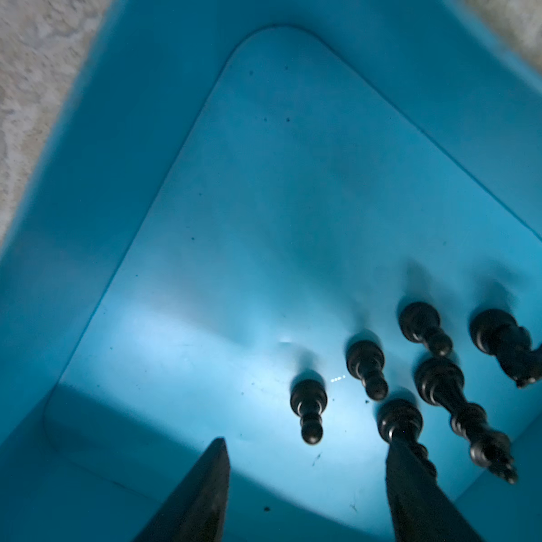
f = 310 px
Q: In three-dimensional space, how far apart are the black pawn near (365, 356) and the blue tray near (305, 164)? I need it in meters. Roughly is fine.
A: 0.07 meters.
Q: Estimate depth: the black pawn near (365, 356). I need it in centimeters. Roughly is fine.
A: 12 centimeters.
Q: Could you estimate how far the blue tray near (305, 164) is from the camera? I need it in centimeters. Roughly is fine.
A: 11 centimeters.
